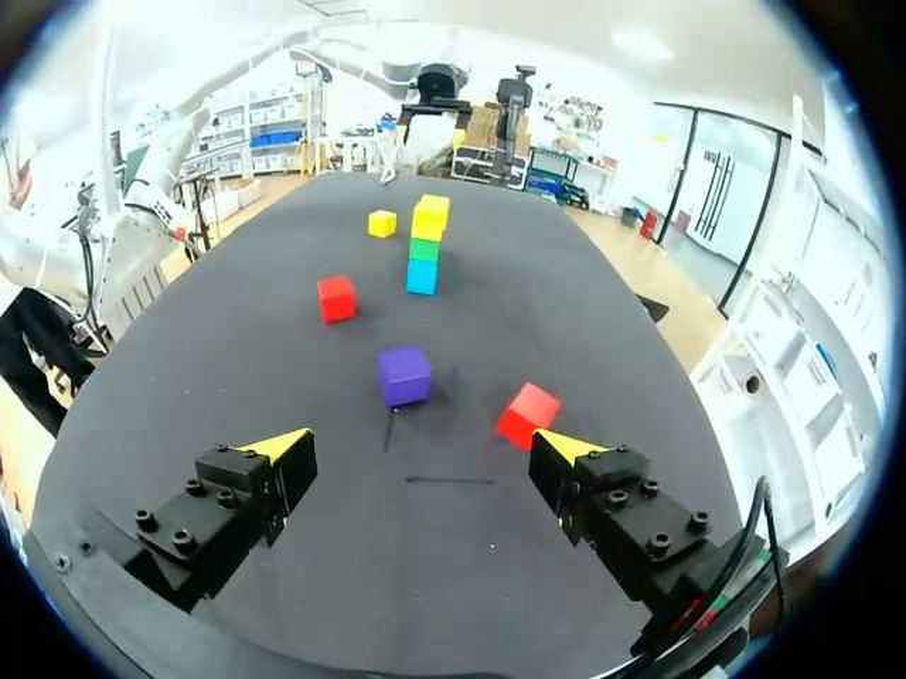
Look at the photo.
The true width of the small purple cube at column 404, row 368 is 0.03 meters.
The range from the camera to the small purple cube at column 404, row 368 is 0.20 meters.
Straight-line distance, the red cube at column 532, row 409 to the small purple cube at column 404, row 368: 0.09 meters.
